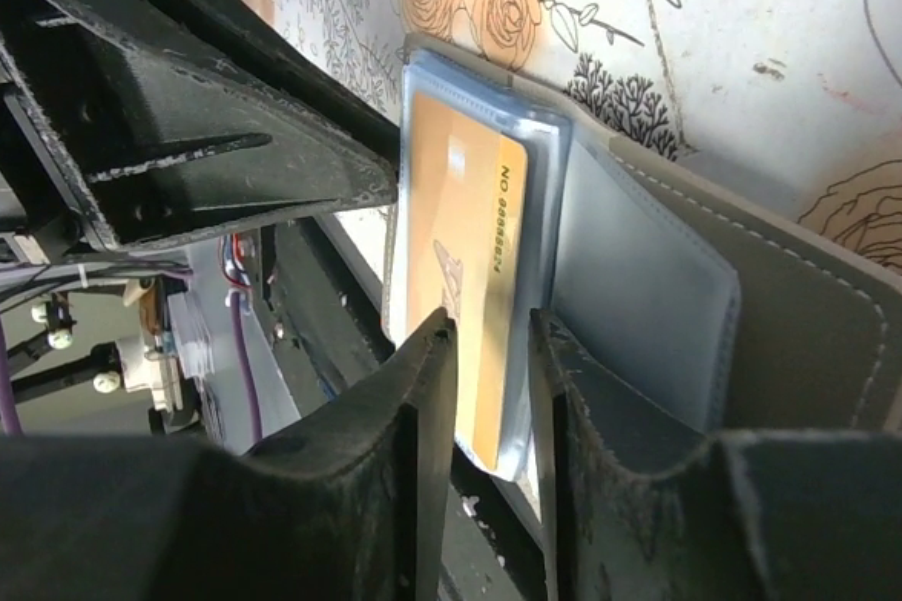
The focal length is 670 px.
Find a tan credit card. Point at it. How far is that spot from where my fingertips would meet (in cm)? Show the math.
Where the fingertips would meet: at (492, 322), depth ≈ 14.9 cm
Tan credit card: at (468, 163), depth ≈ 15.1 cm
Forward = object depth - fingertip depth = 15.1 - 14.9 = 0.2 cm
Right of the fingertips ≈ -0.5 cm
Down from the fingertips ≈ -3.6 cm
Total distance = √(forward² + right² + down²) = √(0.2² + (-0.5)² + (-3.6)²) = 3.6 cm
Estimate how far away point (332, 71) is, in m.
0.259
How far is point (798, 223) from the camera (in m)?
0.098
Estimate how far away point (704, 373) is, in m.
0.106
